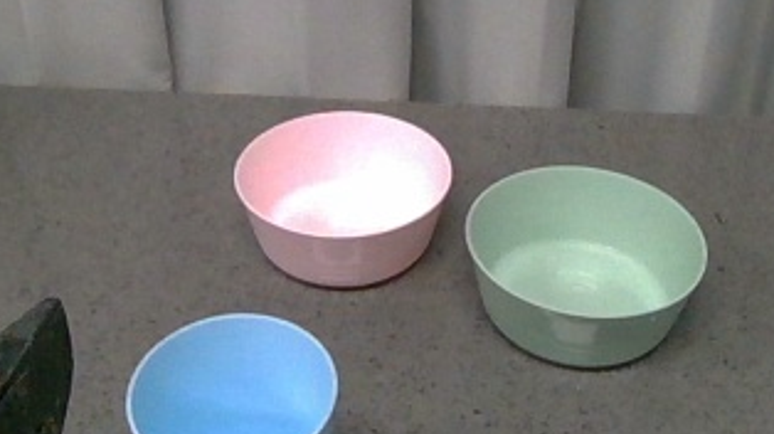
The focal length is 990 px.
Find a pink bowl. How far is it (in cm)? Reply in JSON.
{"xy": [341, 191], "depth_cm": 60.0}
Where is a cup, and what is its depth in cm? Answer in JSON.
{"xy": [232, 395], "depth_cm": 40.7}
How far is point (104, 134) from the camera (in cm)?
66.1
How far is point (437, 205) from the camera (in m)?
0.52
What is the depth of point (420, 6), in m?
0.70
